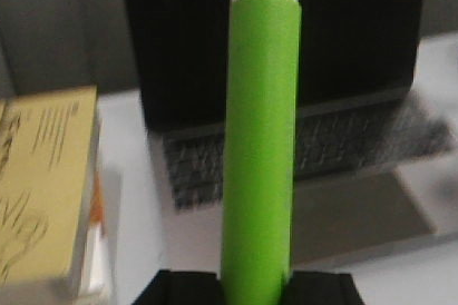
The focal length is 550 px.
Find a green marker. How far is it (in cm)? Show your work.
Pixel: (264, 35)
Edges: (223, 201), (291, 204)
Span in the image = sqrt((291 - 223)^2 + (204 - 201)^2) = 68 px
Real span ≈ 1.4 cm
Depth = focal length * real span / span in the image = 550 * 1.4 / 68 = 11.3 cm
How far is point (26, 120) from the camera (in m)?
0.488
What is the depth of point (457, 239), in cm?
46.3
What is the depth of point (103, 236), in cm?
44.1
